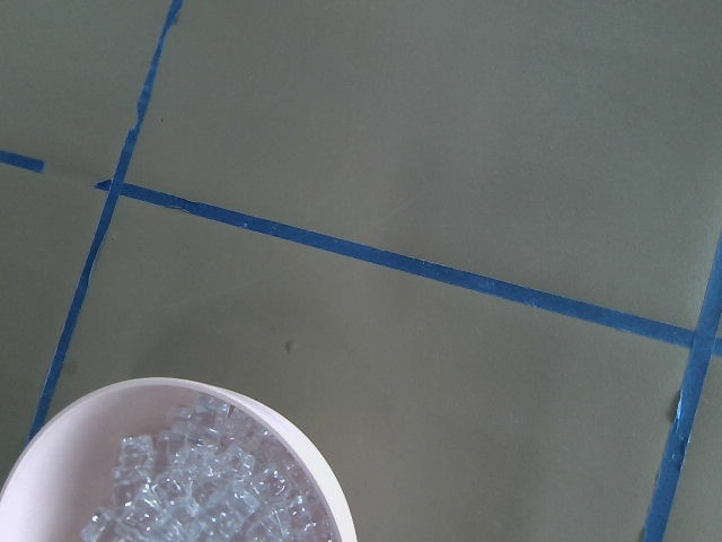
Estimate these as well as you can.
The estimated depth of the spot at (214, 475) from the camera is 30.2 cm.
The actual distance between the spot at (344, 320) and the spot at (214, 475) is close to 12.1 cm.
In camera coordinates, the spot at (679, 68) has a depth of 31.0 cm.
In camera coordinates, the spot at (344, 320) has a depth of 34.1 cm.
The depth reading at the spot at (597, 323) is 30.4 cm.
